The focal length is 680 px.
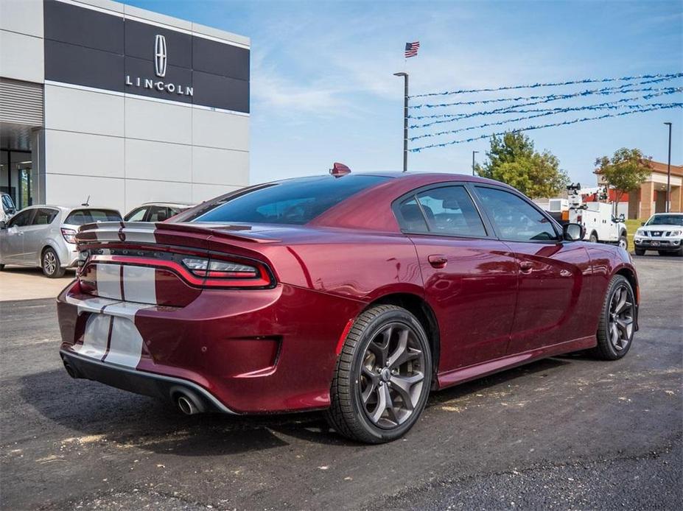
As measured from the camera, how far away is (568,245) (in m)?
5.04

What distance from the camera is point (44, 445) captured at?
11.5 feet

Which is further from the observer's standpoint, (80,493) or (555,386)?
(555,386)

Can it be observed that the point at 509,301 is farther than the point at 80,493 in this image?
Yes

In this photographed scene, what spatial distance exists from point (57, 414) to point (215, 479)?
1.47 metres

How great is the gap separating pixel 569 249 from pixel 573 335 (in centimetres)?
63

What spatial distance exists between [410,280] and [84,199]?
18750mm

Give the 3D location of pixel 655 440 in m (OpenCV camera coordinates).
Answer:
(1.65, 0.98, 3.61)

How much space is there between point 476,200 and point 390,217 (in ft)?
3.03

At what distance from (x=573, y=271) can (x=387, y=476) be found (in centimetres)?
248

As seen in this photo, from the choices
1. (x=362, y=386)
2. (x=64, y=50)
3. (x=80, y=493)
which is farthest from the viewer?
(x=64, y=50)

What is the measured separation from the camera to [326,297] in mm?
3201

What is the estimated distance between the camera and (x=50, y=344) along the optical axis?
6.20 metres

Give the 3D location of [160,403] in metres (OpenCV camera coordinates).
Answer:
(-1.13, 0.92, 4.27)

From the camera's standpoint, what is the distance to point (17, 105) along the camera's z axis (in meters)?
18.7

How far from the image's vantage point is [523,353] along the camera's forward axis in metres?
4.51

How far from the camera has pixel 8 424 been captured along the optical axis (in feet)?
12.6

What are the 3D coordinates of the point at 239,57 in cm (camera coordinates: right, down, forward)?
(-362, -706, 2436)

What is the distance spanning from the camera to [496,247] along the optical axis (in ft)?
14.0

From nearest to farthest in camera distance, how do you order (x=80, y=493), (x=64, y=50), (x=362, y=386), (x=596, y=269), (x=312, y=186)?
(x=80, y=493)
(x=362, y=386)
(x=312, y=186)
(x=596, y=269)
(x=64, y=50)

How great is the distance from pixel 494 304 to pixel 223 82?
70.5ft

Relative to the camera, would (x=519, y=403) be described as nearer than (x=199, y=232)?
No

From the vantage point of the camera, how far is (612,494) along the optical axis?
2.92 meters
